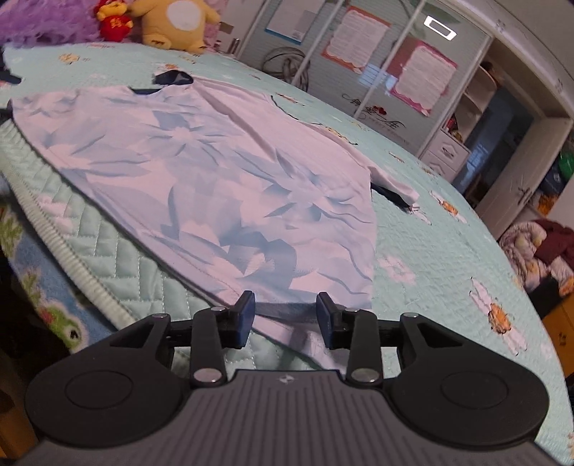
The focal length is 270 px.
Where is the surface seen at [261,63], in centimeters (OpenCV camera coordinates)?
(-25.8, -168.2, 224.3)

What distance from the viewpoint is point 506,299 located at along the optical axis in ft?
1.419

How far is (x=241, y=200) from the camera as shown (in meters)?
0.255

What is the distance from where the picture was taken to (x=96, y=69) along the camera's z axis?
0.421m

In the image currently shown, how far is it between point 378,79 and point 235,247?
2.423 meters

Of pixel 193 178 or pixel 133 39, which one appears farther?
pixel 133 39

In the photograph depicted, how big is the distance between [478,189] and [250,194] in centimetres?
445.6

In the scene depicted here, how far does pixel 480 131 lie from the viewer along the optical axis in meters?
3.144

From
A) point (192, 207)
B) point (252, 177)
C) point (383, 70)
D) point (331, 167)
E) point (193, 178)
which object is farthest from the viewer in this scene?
point (383, 70)

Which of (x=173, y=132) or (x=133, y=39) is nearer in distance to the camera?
(x=173, y=132)

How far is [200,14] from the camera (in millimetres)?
1023

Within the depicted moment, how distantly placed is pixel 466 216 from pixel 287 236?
944 millimetres

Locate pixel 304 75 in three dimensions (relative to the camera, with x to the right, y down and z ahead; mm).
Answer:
(151, -1488, 2195)

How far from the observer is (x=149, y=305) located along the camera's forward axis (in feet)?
0.453

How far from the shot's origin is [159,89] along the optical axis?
1.415 ft

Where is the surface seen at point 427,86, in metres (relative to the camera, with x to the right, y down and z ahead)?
(1.230, -1.299, 1.860)

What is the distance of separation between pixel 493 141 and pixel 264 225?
4.600 m

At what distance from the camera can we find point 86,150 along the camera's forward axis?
199 mm

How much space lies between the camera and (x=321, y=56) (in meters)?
2.062

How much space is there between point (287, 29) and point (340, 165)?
238.2 cm

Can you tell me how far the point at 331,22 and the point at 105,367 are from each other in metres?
2.726

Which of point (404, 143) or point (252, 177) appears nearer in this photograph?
point (252, 177)

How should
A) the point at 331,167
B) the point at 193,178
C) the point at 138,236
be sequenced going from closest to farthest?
the point at 138,236
the point at 193,178
the point at 331,167
